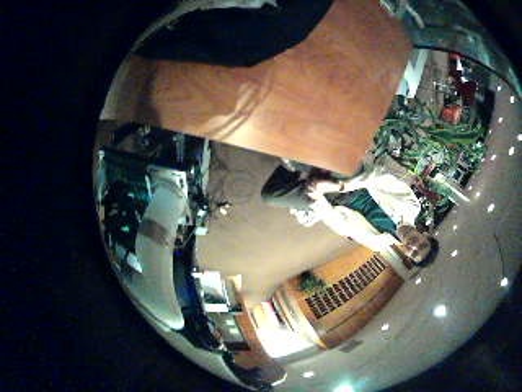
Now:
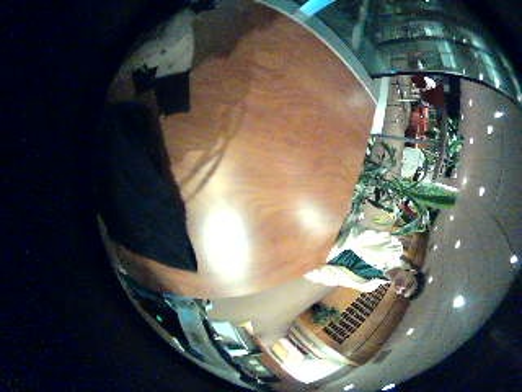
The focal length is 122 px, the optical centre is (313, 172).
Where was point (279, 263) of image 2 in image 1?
[323, 118]
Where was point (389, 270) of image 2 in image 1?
[403, 226]
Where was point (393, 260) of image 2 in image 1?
[409, 217]
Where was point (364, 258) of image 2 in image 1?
[382, 205]
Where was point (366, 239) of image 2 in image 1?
[385, 183]
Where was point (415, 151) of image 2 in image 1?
[438, 146]
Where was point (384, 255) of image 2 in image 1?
[402, 207]
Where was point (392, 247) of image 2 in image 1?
[411, 200]
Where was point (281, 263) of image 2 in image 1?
[324, 120]
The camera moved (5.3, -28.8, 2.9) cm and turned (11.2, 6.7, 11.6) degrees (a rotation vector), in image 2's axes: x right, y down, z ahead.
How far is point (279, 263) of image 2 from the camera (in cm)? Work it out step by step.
In image 1: (323, 118)
Lens distortion: too large to triangulate
Depth by eye ~ 24.9 cm
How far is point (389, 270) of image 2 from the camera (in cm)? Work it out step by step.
In image 1: (403, 226)
Lens distortion: too large to triangulate
Depth by eye ~ 56.0 cm
